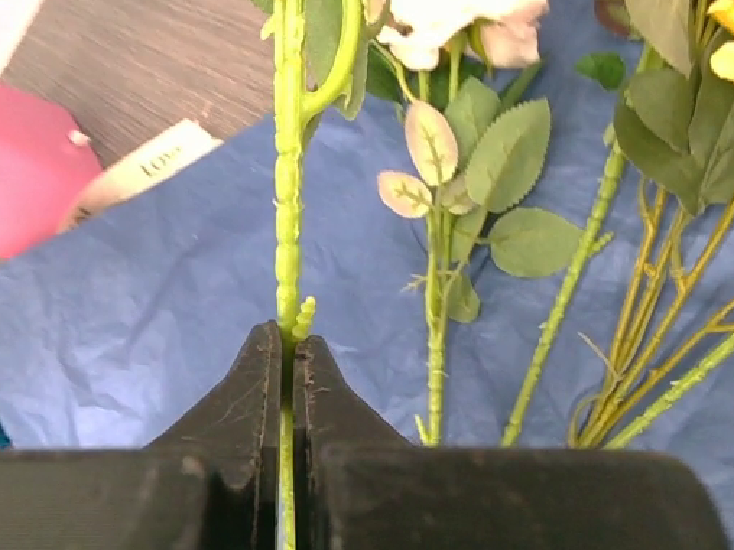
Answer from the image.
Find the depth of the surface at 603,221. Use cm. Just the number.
27.6
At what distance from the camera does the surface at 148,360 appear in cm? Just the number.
33.8
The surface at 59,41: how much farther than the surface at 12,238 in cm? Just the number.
10.1
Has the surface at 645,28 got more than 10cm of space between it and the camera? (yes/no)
Yes
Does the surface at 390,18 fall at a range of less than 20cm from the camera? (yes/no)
No
